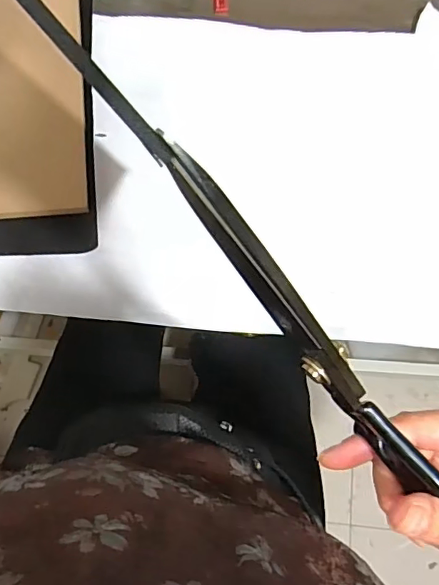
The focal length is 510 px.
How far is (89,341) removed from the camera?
2.357ft

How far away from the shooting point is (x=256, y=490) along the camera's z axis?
44.2cm

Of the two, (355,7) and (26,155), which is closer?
(26,155)

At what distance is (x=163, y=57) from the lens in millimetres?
588

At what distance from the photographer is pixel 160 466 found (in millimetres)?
427

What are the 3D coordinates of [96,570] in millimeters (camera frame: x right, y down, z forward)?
(-60, 135, 228)

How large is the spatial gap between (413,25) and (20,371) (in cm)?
100.6

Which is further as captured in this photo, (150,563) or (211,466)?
(211,466)

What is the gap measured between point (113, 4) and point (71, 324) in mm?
405

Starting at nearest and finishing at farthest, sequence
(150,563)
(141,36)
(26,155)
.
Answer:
(150,563) → (26,155) → (141,36)

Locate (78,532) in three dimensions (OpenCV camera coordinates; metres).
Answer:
(-0.074, 0.126, 0.248)

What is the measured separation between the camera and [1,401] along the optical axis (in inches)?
45.19

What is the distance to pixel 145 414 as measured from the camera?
0.503 metres

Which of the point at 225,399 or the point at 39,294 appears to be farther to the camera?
the point at 225,399

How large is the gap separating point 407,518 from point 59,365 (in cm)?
57.6

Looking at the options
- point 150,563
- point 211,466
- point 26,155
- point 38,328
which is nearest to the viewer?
point 150,563

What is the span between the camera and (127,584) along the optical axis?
226 millimetres

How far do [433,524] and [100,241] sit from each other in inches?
14.97

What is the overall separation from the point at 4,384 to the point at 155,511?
0.997 meters

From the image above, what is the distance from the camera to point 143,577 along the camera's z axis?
233mm

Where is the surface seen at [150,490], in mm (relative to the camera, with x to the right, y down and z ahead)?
(-43, 124, 304)

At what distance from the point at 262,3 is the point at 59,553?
607mm

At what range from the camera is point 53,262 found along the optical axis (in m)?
0.489
